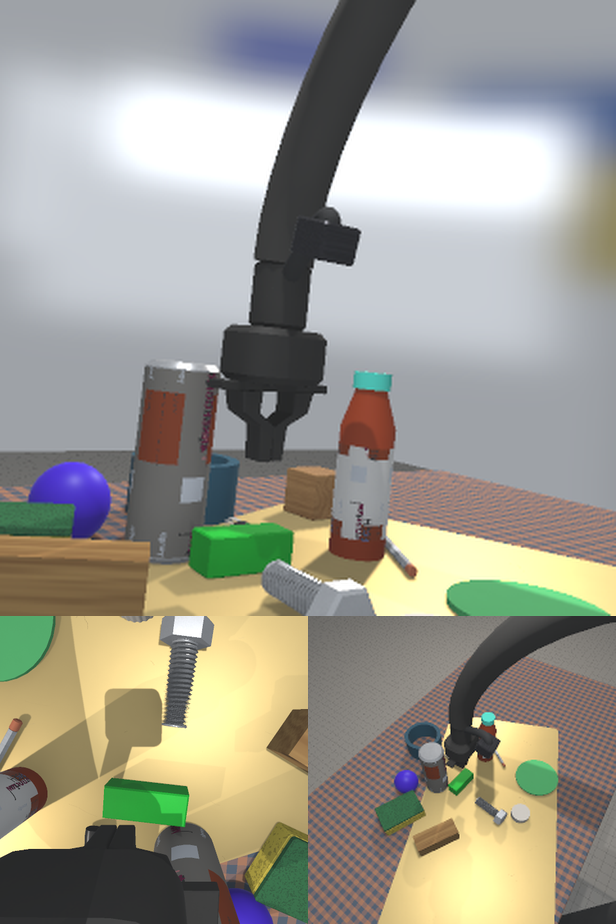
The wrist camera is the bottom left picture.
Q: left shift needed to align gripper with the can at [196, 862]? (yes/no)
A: no
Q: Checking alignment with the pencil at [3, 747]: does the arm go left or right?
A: left
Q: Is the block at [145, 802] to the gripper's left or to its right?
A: right
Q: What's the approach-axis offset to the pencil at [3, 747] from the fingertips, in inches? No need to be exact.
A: 3 inches
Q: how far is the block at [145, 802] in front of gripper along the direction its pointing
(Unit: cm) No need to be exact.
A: 5 centimeters
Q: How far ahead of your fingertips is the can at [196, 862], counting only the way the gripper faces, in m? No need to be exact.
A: 0.01 meters
